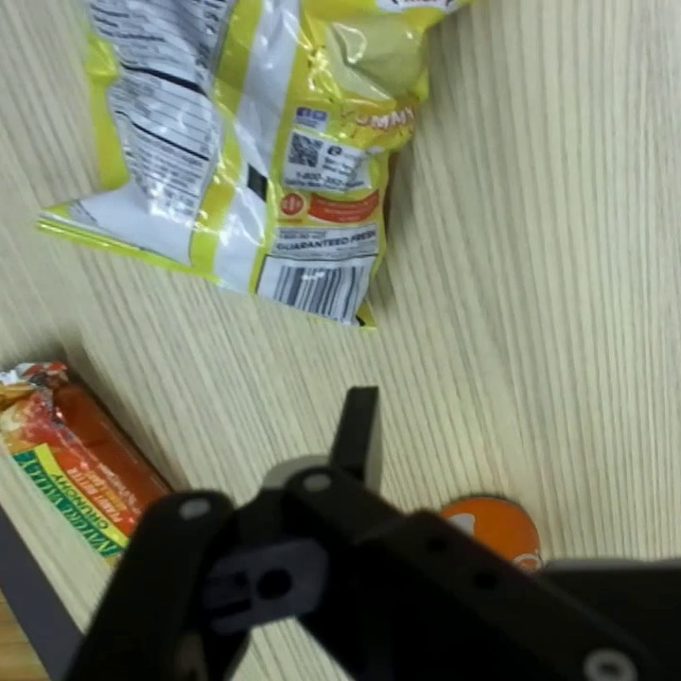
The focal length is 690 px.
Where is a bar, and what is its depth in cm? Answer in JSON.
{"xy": [80, 459], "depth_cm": 30.4}
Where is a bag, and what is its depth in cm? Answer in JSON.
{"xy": [257, 143], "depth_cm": 21.4}
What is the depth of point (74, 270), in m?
0.293
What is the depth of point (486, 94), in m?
0.256
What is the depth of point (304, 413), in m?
0.322
